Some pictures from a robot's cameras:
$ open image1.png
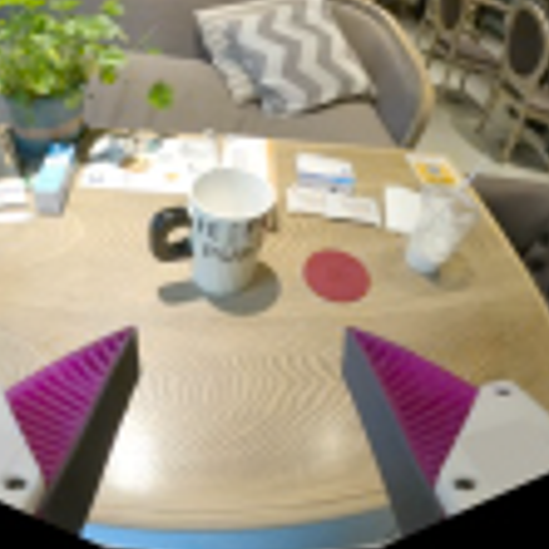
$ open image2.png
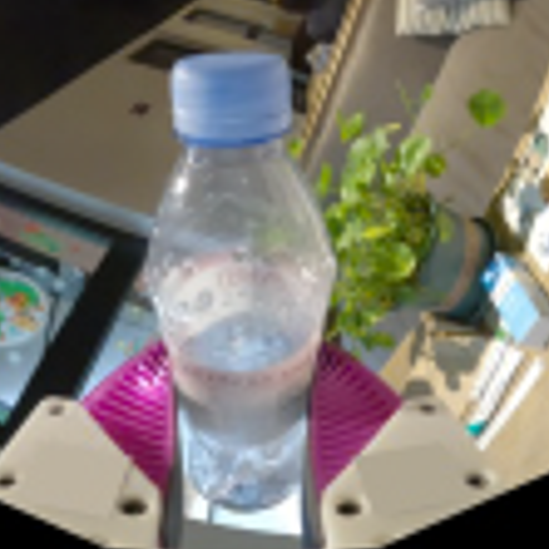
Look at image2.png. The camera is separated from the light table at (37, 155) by one hundred ninety centimetres.
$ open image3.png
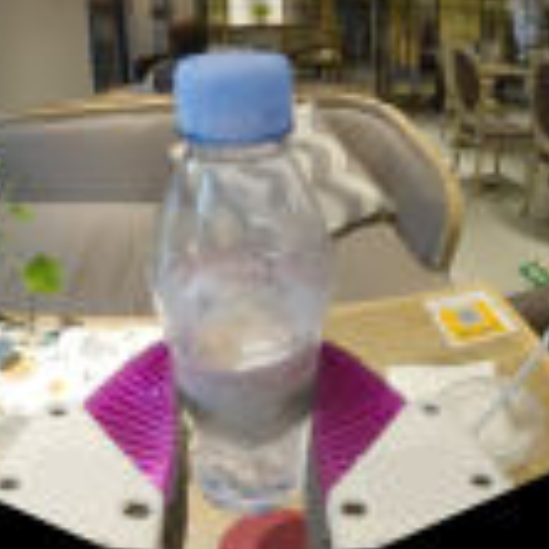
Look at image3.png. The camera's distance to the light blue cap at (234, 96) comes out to seven centimetres.
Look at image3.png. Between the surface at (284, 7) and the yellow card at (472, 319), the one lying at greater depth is the surface at (284, 7).
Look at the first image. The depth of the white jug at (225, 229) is forty-three centimetres.
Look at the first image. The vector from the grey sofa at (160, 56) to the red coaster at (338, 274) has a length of one hundred twenty-eight centimetres.
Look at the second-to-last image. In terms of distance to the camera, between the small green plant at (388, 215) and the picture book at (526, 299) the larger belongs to the small green plant.
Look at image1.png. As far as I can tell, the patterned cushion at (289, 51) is one hundred twenty-four centimetres from the camera.
